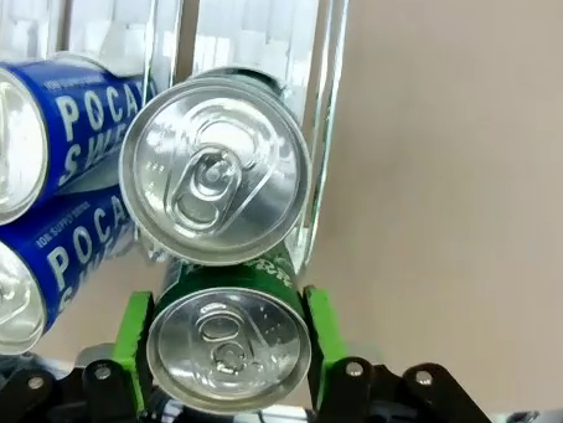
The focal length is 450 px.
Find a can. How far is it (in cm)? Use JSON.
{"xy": [228, 340], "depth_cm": 11.8}
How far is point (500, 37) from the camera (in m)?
0.23
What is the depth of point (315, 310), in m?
0.13
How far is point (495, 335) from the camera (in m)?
0.28
